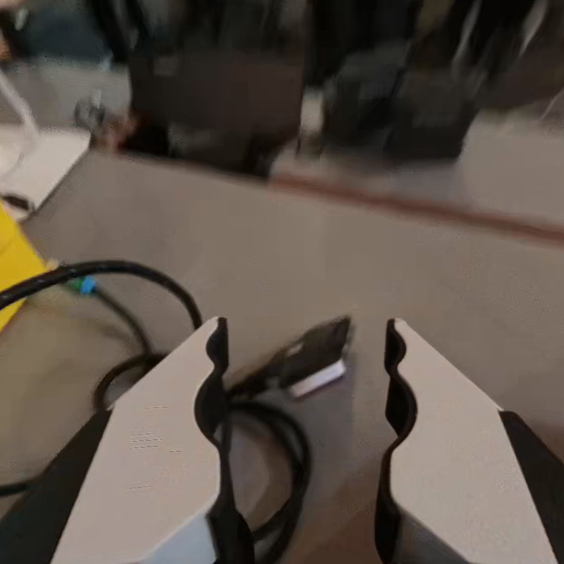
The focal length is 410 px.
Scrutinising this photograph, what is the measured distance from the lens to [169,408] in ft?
0.299

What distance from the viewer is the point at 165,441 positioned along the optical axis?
82 millimetres

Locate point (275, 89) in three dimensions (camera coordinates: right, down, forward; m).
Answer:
(-0.004, -0.215, 0.532)

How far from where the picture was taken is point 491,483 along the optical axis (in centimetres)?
6.7

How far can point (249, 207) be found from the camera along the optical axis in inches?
17.82

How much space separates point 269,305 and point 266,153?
0.233m

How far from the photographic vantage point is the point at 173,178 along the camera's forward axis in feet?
1.654

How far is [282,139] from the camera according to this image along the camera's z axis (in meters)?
0.531

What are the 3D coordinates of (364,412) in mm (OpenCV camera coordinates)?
(60, 95, 282)

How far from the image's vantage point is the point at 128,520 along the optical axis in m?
0.064

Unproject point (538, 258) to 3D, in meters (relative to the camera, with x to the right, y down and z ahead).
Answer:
(0.222, -0.017, 0.351)

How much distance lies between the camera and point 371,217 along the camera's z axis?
415mm

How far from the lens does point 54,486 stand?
72 mm
